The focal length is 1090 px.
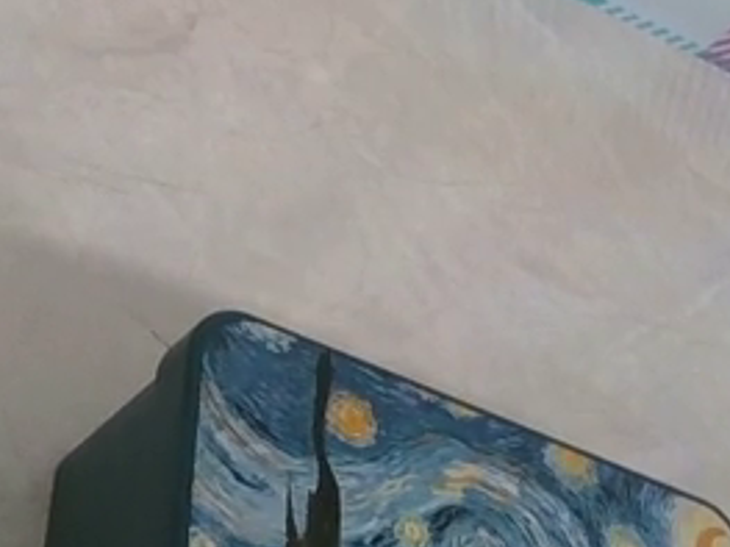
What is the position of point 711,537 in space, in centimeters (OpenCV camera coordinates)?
(9.0, 7.0, 30.1)

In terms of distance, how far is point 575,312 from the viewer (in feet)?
1.504

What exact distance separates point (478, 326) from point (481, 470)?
0.524 feet

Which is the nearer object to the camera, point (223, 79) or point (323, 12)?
point (223, 79)

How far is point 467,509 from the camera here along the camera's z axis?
24.8cm

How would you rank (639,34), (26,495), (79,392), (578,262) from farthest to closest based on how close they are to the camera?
1. (639,34)
2. (578,262)
3. (79,392)
4. (26,495)

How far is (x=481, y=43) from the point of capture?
0.517 meters

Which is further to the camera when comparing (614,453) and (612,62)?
(612,62)

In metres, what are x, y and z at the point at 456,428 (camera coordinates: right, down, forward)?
(0.021, 0.036, 0.258)

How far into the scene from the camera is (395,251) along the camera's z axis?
1.330ft

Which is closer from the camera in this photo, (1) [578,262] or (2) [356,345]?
(2) [356,345]

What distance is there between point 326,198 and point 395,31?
113mm

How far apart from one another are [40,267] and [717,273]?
1.156 ft

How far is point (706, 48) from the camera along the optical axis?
2.280ft

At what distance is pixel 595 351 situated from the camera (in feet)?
1.487

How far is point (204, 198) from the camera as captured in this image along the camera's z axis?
14.02 inches

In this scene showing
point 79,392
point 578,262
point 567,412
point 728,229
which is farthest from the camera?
point 728,229

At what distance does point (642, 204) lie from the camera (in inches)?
21.09

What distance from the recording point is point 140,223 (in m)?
0.333

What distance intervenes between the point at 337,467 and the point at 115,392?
0.301 ft

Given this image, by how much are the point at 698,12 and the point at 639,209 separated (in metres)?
0.185

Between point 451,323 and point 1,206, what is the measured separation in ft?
0.563

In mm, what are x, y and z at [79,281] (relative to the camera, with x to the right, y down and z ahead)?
(-81, 2, 307)
